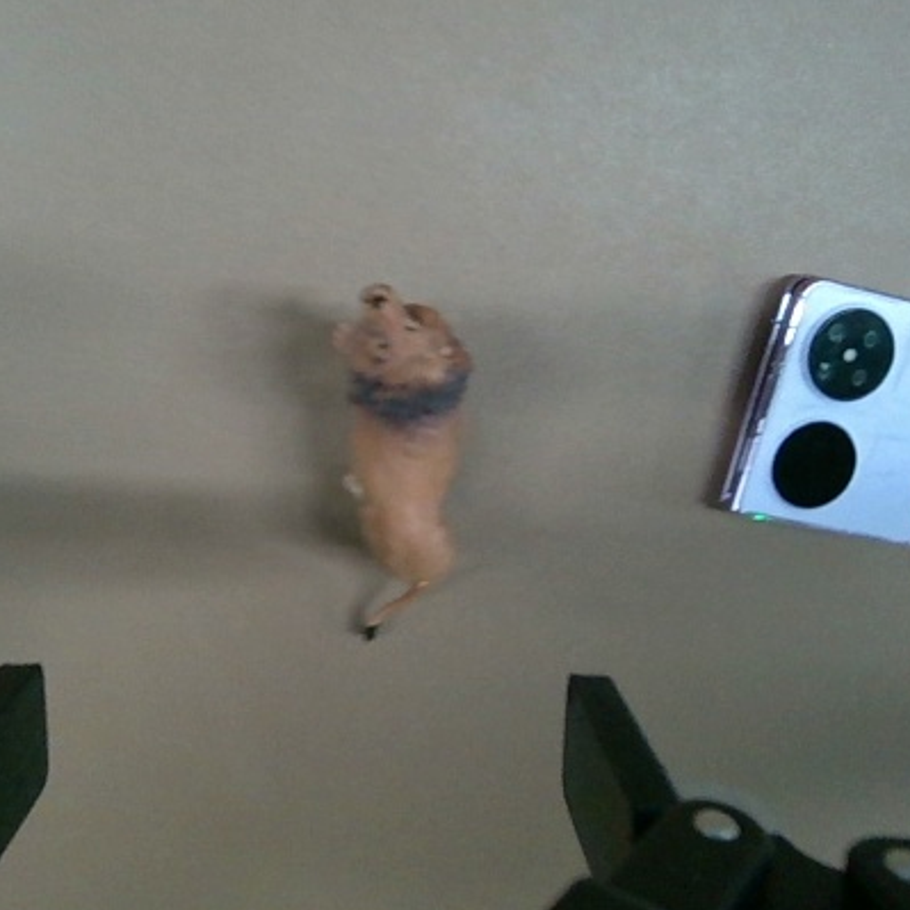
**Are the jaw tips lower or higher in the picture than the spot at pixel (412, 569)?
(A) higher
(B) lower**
(B) lower

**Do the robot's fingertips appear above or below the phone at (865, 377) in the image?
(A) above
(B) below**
(B) below

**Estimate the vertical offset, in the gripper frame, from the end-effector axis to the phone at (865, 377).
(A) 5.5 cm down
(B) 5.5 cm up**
(B) 5.5 cm up

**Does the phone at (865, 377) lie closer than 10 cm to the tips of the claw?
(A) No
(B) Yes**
(A) No

